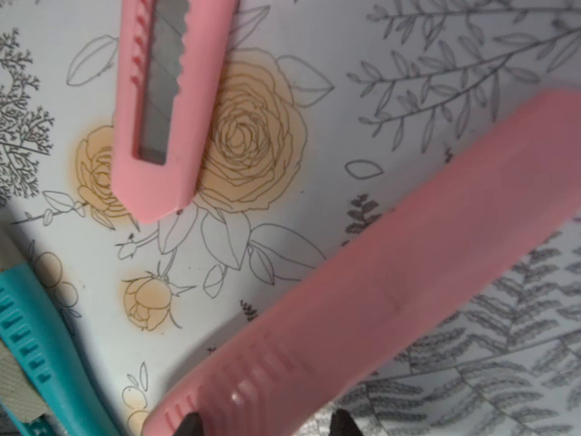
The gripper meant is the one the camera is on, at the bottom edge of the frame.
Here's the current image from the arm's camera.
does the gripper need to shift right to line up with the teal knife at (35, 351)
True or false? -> false
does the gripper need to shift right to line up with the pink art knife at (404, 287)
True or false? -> true
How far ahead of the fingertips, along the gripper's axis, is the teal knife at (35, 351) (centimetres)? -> That'd be 2.1 centimetres.
